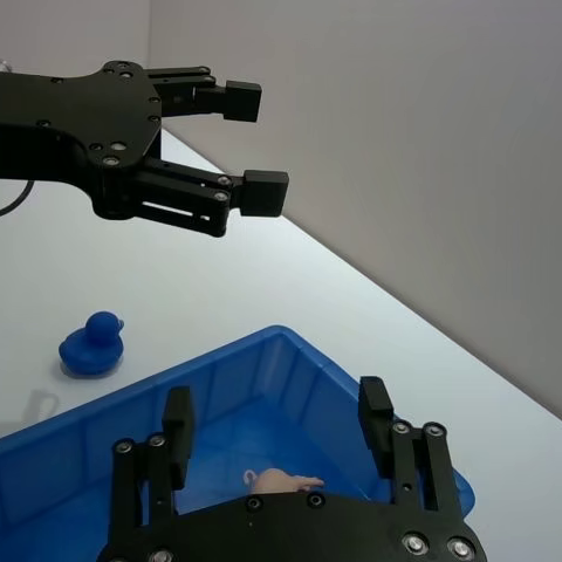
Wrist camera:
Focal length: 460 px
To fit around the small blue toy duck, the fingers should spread 5.8cm.
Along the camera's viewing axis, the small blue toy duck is 37.1cm out.
